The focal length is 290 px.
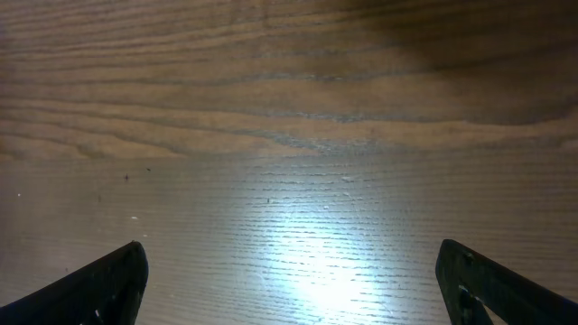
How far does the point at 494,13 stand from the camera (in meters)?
0.158

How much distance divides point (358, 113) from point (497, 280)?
13.1 cm

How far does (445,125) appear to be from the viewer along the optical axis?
175 millimetres

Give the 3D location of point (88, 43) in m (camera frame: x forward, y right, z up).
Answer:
(0.229, -0.156, 0.093)

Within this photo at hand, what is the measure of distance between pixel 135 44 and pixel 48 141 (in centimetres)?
12.8

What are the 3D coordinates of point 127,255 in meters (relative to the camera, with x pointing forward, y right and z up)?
(0.086, -0.047, -0.028)

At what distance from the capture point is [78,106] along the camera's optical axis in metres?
0.243

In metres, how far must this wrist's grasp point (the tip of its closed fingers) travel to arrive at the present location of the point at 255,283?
0.151

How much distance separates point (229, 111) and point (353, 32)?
0.318 ft

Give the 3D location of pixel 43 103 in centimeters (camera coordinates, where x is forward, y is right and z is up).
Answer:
(25.2, -21.1, 5.0)

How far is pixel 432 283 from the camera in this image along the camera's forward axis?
0.194m

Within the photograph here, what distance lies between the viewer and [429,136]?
17.8 cm

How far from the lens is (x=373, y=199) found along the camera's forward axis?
19.4 centimetres

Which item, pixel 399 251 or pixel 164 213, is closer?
pixel 399 251

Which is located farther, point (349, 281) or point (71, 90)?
point (71, 90)

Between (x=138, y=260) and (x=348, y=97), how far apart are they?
0.146m

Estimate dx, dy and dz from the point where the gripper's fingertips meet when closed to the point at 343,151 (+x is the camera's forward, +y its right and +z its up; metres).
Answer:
(0.098, 0.038, 0.041)

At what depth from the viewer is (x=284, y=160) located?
0.205 m

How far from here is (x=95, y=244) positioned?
26.7 centimetres

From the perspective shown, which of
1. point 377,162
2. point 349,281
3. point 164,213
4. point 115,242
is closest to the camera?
point 377,162

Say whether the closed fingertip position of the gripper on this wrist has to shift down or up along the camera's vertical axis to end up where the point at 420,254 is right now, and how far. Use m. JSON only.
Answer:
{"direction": "down", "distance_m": 0.027}

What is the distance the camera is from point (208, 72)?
0.208 m

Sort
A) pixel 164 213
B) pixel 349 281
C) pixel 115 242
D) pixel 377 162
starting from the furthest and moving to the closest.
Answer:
1. pixel 115 242
2. pixel 164 213
3. pixel 349 281
4. pixel 377 162

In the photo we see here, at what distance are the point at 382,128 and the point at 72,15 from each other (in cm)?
25.1

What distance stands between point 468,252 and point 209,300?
0.220 meters

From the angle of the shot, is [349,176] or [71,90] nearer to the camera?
[349,176]

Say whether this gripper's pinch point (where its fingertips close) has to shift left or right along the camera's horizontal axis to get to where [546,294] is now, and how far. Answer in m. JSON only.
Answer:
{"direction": "right", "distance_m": 0.055}
